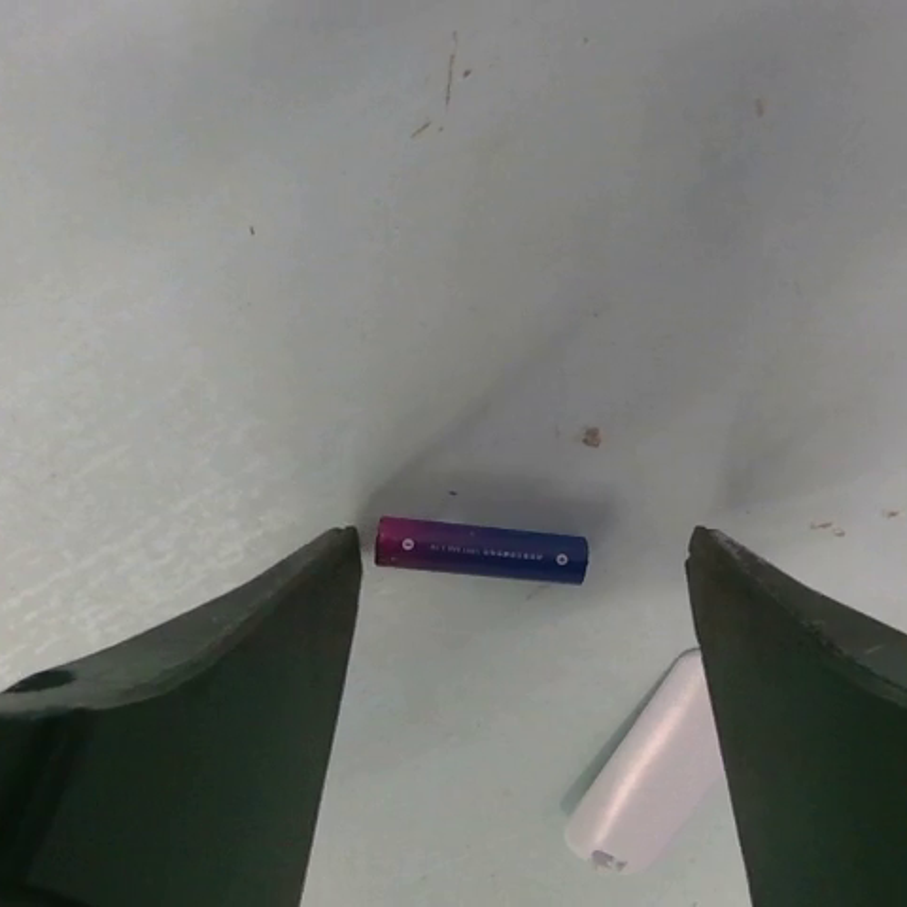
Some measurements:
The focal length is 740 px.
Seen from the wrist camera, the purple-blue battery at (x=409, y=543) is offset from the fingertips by 2.3 centimetres left.
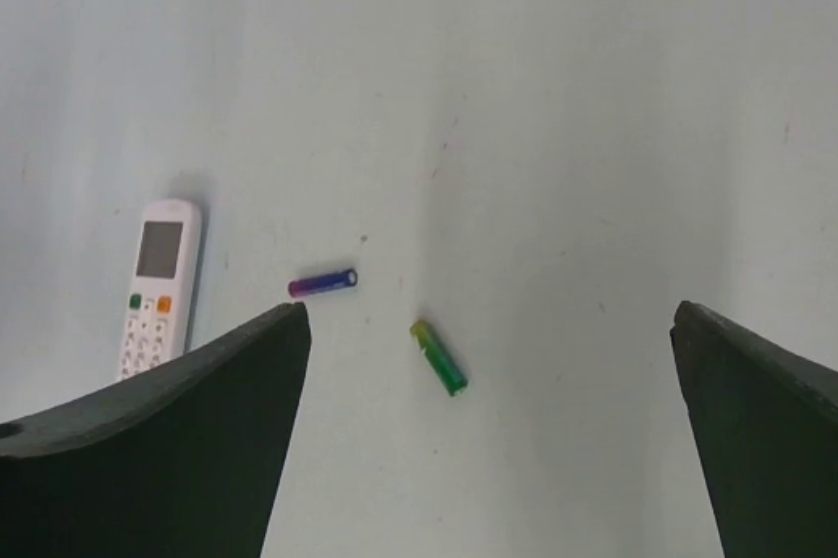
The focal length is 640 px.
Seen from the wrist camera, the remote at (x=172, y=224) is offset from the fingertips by 20.4 centimetres left.
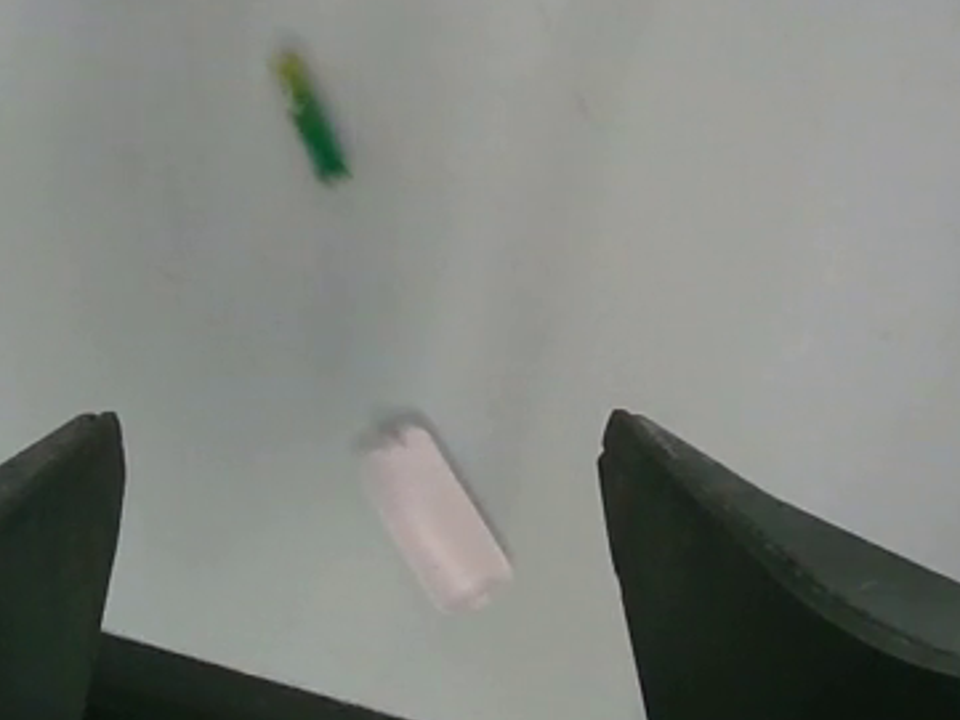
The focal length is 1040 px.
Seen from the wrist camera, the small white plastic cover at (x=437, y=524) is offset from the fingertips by 2.4 centimetres right.
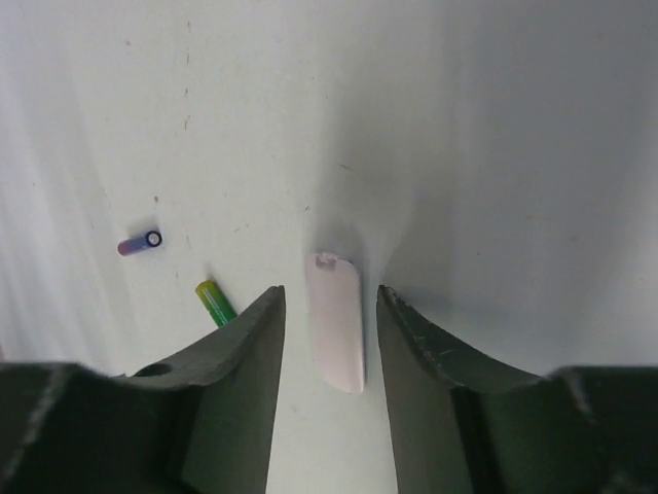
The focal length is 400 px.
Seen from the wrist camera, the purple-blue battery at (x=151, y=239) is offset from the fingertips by 10.9 centimetres left.
